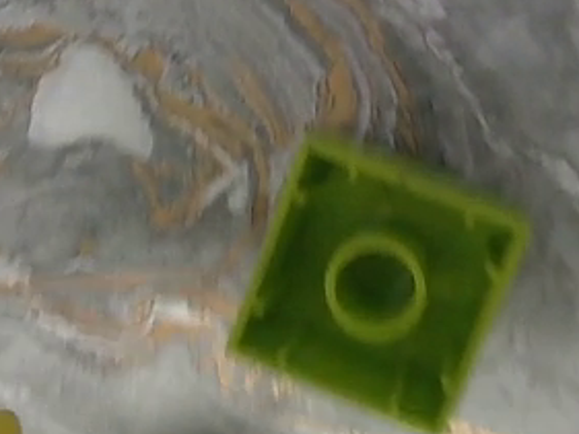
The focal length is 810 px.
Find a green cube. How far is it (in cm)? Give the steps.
Pixel: (388, 264)
Edge pixels: (333, 391), (425, 169)
Size in pixels = √((425 - 333)² + (391 - 169)²) = 240 px
Real size ≈ 3.2 cm
Distance = focal length × real size / size in pixels = 810 × 3.2 / 240 = 10.8 cm
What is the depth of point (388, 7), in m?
0.125
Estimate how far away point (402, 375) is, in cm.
11.1
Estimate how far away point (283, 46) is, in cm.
12.7
